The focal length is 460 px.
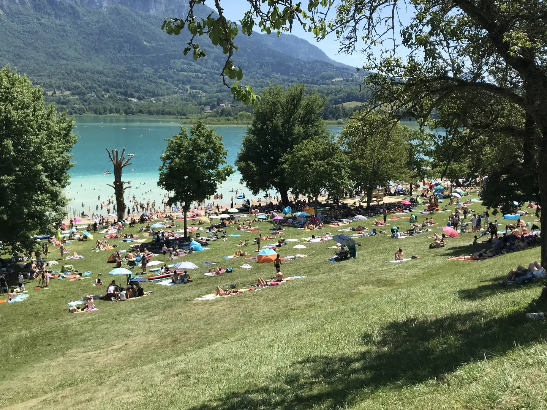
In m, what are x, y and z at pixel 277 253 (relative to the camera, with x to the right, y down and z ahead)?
(0.20, 2.80, 26.54)

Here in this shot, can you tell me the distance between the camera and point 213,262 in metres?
27.1

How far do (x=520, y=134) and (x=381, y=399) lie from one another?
221 inches

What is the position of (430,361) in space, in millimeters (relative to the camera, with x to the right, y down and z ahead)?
(2461, 2457, 7228)

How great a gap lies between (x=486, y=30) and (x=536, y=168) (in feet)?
10.0

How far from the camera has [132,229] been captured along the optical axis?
40237 mm

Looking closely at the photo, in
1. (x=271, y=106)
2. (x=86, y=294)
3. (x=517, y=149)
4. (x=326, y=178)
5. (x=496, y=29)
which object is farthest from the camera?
(x=271, y=106)

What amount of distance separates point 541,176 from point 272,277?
14743mm

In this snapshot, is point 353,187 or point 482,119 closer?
point 482,119

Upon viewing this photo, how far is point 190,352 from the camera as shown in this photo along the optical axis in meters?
12.5

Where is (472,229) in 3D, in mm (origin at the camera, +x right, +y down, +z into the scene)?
(13195, 1599, 30681)

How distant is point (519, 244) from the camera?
69.4 ft

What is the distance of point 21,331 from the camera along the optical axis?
53.5 feet

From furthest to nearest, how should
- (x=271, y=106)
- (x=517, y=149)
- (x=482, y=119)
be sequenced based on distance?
(x=271, y=106) > (x=517, y=149) > (x=482, y=119)

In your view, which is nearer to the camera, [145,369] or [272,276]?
[145,369]

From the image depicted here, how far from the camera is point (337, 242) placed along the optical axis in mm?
25980

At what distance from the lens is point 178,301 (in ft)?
61.7

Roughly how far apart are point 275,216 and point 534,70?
1427 inches

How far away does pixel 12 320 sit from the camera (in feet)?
58.5

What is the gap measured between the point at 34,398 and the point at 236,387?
18.0 ft

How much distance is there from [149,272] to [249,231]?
519 inches

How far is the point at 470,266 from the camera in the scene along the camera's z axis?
18073 millimetres
